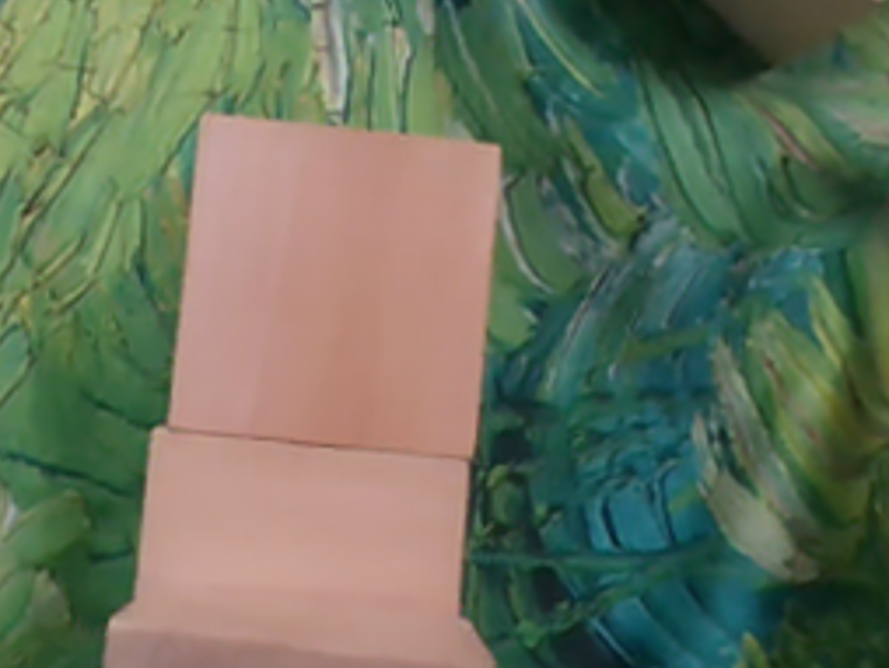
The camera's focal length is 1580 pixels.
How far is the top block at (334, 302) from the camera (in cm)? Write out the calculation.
True span ~ 5.9 cm
Edges: (321, 441), (351, 131)
Span in pixels = sqrt((351 - 321)**2 + (441 - 131)**2) = 311 px
Depth = focal length * true span / span in pixels = 1580 * 5.9 / 311 = 30.0 cm
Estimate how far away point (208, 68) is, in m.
0.355
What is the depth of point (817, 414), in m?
0.351
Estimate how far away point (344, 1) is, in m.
0.358
